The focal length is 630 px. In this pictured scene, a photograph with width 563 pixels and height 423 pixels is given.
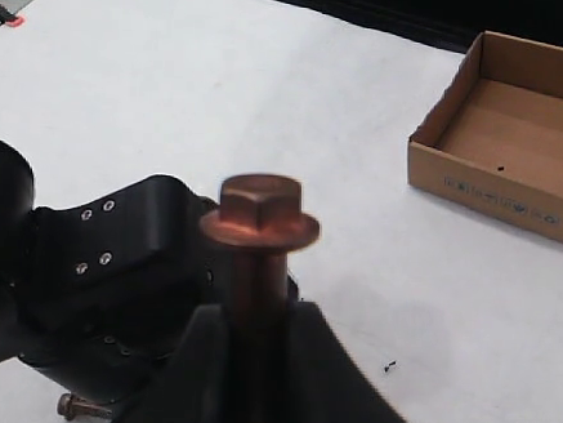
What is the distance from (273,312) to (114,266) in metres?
0.169

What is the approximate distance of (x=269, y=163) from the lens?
22.20 inches

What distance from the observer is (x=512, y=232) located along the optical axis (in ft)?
1.610

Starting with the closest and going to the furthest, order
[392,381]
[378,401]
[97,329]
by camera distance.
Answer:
[378,401] → [97,329] → [392,381]

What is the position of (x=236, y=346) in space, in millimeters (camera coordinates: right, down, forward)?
(-7, 21, 102)

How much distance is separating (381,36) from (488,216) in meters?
0.235

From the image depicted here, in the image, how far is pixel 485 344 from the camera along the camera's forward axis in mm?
445

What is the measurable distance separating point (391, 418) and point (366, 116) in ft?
1.700

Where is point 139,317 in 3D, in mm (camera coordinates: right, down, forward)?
(-61, 46, 276)

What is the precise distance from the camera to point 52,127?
633 mm

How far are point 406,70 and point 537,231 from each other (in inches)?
8.11

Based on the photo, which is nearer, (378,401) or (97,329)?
(378,401)

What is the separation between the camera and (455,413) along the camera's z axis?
423 millimetres

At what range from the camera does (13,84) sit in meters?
0.682

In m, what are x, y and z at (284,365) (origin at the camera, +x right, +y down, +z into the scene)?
(0.000, 0.024, 0.102)

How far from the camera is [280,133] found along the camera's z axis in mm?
582

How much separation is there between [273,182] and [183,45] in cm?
61.5

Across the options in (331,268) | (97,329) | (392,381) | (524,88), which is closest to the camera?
(97,329)

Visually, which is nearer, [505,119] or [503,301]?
[503,301]

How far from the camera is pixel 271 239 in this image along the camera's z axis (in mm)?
94

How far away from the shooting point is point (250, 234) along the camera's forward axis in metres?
0.095

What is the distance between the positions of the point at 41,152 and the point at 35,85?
10.6 cm

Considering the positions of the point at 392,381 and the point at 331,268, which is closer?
the point at 392,381
